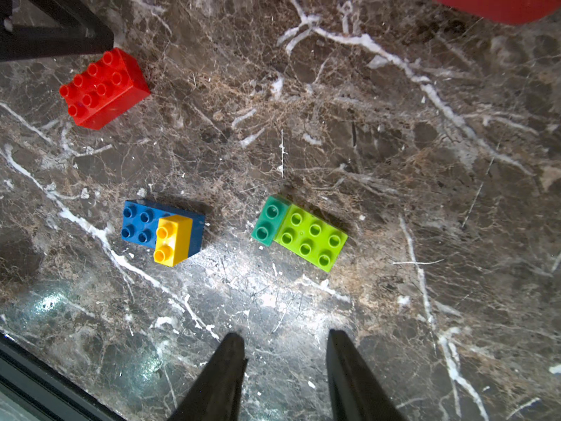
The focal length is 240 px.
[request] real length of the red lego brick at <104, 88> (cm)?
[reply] 6.7 cm
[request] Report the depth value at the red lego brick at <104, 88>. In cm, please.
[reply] 18.6 cm
